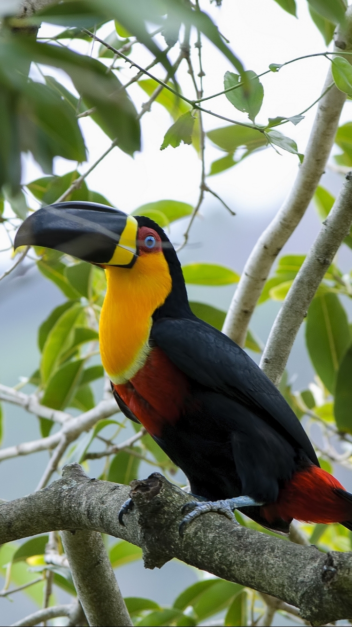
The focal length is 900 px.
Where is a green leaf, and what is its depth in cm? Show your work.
Position in the image: (91, 90)
Edge pixels: (18, 37), (139, 135)
Span in pixels = sqrt((139 - 18)^2 + (135 - 37)^2) = 156 px
Actual span ≈ 11.0 cm
Distance from the camera = focal length * actual span / span in pixels = 900 * 11.0 / 156 = 63.5 cm
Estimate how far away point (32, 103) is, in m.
0.64
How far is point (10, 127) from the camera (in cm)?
63.3
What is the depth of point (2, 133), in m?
0.63
